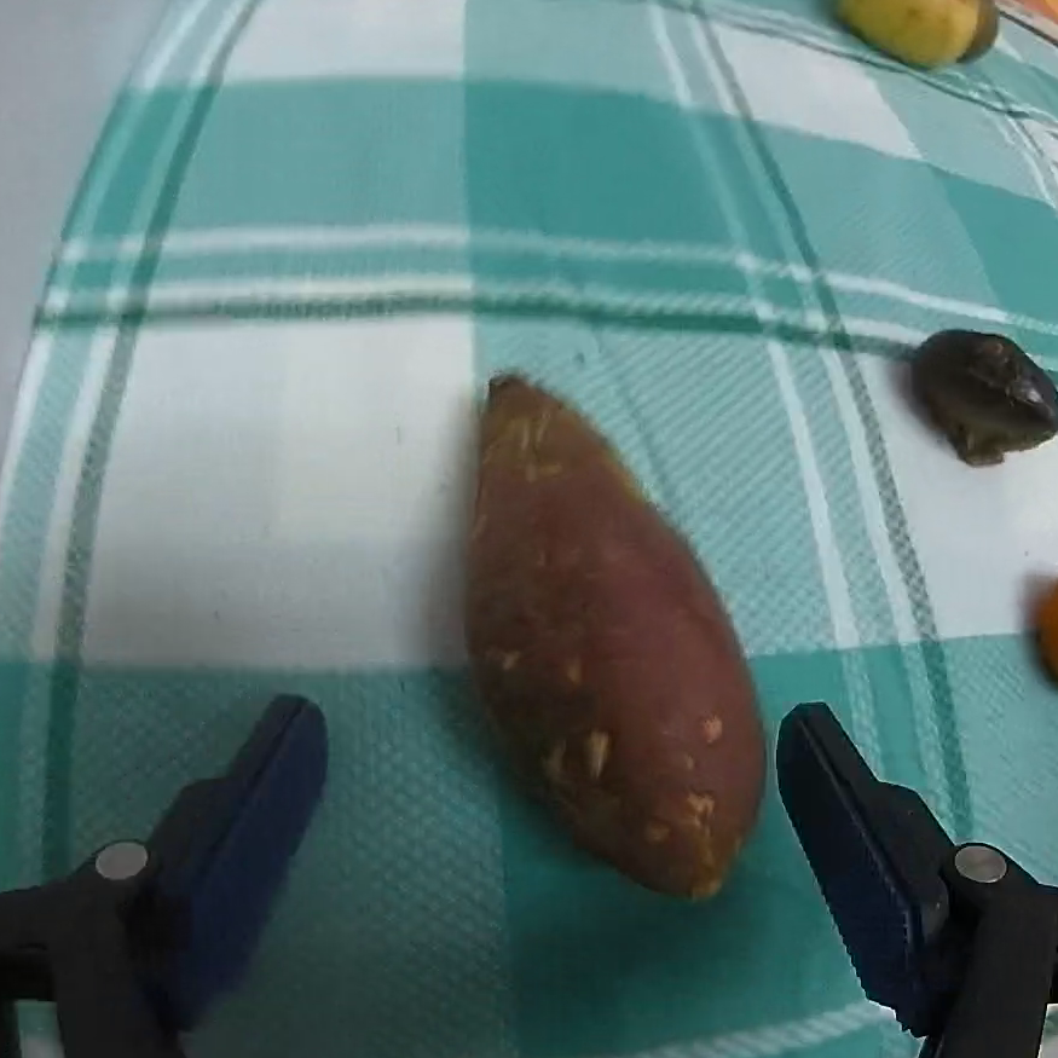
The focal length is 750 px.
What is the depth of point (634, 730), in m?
0.091
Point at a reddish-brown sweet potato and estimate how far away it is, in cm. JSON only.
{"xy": [602, 632], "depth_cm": 9.7}
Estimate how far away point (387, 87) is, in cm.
19.4
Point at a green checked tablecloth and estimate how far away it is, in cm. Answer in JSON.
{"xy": [560, 197], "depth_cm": 18.3}
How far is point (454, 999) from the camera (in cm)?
10.2
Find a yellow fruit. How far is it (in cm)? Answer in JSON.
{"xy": [909, 4], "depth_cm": 24.5}
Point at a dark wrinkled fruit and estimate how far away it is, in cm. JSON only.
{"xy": [984, 393], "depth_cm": 15.6}
